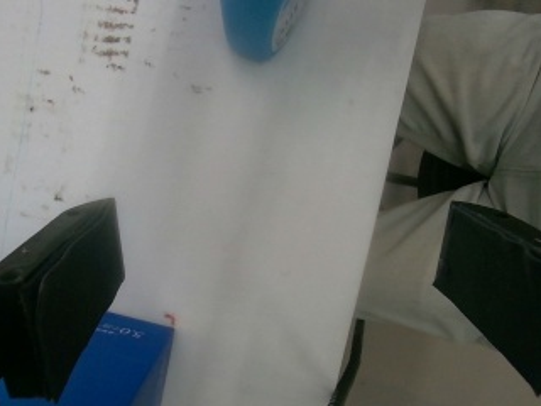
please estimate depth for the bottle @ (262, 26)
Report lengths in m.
Its depth is about 0.223 m.
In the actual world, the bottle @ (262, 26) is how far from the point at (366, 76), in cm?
10.9 cm
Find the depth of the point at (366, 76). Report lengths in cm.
Close to 29.7 cm.
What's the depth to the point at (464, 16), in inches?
Close to 17.0 in.
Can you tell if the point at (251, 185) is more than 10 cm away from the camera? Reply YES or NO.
YES
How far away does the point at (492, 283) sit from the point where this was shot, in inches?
3.3 in.
